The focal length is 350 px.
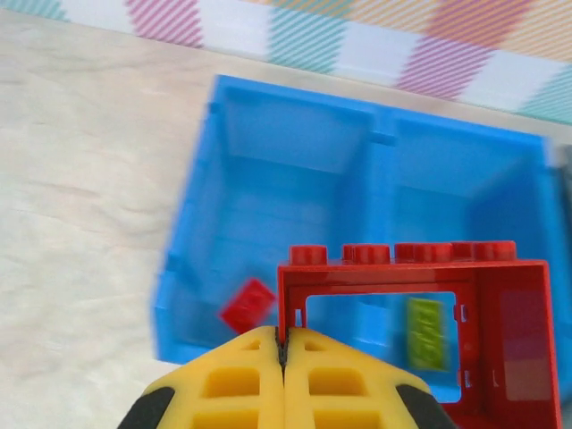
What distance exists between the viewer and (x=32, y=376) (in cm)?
30.8

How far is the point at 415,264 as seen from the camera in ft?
0.290

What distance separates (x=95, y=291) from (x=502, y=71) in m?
0.526

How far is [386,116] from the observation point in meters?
0.306

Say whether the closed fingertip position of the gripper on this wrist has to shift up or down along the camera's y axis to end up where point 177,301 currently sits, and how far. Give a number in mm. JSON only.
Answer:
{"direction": "down", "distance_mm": 28}

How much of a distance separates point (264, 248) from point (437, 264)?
11.22 inches

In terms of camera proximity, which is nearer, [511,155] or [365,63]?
[511,155]

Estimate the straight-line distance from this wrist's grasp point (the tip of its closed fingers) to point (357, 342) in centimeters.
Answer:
16.4

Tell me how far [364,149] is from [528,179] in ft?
0.504

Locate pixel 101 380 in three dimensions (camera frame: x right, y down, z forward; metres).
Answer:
(-0.161, 0.148, 0.312)

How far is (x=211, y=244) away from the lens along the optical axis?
34.9cm

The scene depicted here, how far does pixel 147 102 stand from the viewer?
0.423 metres

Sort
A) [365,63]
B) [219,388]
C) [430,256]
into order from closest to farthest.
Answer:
[219,388] → [430,256] → [365,63]

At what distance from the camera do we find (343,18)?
393mm

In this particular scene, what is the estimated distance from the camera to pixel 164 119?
41.7 centimetres

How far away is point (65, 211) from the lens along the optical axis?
36.5 cm

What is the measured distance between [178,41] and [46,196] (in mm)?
251

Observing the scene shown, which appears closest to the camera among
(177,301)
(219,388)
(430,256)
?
(219,388)

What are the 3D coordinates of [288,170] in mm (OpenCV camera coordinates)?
(8, -52, 401)

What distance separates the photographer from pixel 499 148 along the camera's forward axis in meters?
0.324

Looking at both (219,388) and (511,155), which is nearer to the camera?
(219,388)

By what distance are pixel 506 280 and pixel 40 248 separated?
39.5 cm

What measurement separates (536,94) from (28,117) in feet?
2.063

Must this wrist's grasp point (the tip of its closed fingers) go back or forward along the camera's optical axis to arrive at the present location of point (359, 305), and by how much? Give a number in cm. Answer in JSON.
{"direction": "forward", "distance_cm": 15.3}

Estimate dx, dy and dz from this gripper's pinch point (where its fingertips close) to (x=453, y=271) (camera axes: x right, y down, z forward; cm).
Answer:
(5.6, -1.7, 2.2)

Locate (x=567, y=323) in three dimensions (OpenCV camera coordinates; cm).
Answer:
(21.0, 7.9, 25.5)

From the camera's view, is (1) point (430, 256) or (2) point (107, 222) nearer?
(1) point (430, 256)
